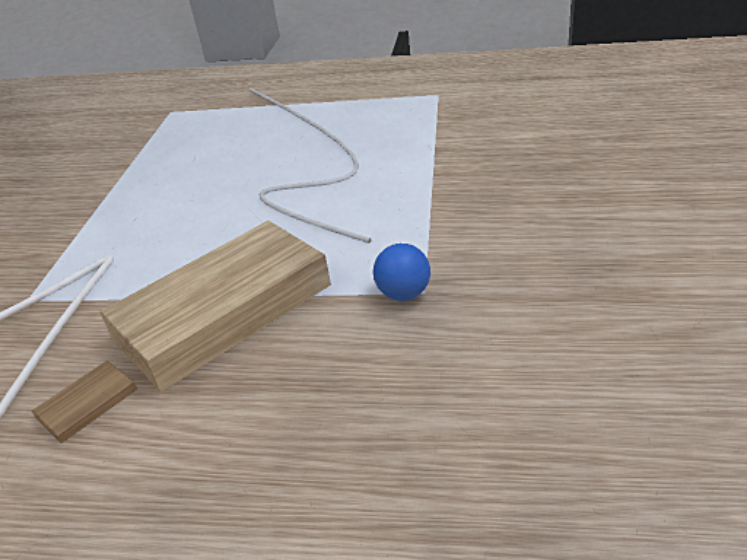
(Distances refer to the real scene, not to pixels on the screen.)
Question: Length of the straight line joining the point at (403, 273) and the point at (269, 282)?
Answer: ~4 inches.

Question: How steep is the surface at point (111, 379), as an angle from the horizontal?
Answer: ~0 degrees.

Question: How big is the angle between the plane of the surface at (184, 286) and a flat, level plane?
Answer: ~0 degrees.

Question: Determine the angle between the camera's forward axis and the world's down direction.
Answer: ~52 degrees.

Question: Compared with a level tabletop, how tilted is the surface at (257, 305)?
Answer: ~89 degrees.

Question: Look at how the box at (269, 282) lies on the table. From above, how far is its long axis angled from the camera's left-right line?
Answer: ~42 degrees.

